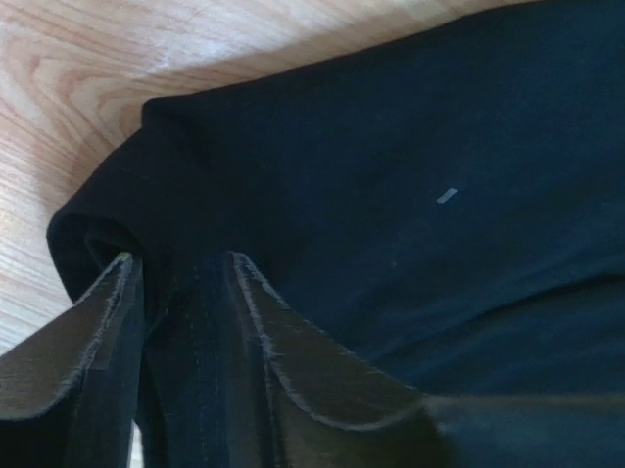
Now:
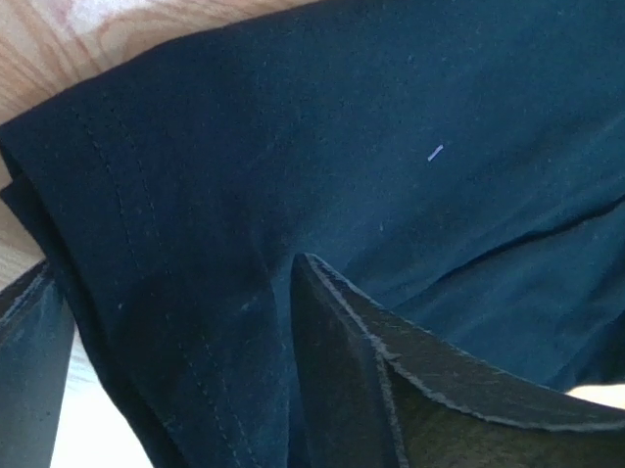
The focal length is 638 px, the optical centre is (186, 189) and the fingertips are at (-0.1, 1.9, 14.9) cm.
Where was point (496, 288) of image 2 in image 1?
[558, 328]
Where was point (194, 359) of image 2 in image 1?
[202, 366]
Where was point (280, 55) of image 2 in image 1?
[236, 121]
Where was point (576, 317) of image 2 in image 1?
out of view
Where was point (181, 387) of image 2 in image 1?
[187, 388]
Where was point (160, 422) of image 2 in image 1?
[160, 408]
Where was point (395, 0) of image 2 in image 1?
[355, 69]
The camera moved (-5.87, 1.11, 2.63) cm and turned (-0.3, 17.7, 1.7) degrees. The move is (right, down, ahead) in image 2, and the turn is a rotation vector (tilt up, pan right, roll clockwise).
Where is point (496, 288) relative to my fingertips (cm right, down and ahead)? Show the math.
Same point in image 1: (558, 328)
Lens distortion: small
Without the rotation = (558, 328) rotated by (0.3, -17.7, -1.7) degrees = (331, 302)
Parallax in x = 331 - 496 = -165 px
Pixels from centre = 331 - 186 = 145 px
Depth = (focal length * move right - pixels from centre * move ahead) / parallax = (638 * (-5.87) - 145 * 2.63) / (-165) = (-3745.06 - 381.35) / (-165) = -4126.41 / (-165) = 25.0 cm
Right of the camera ~ 12.3 cm
Down from the camera ~ 3.9 cm
From the fingertips = (right, down, depth) - fingertips = (12.3, 3.9, 25.0) - (-0.1, 1.9, 14.9) = (12.4, 2.0, 10.1) cm
Between the fingers? no
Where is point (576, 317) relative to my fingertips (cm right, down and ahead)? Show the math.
Same point in image 1: out of view, so can't triangulate
Depth ~ 27.8 cm
Right of the camera ~ 17.2 cm
Down from the camera ~ 5.7 cm
From the fingertips = (right, down, depth) - fingertips = (17.2, 5.7, 27.8) - (-0.1, 1.9, 14.9) = (17.3, 3.8, 12.9) cm
Between the fingers? no
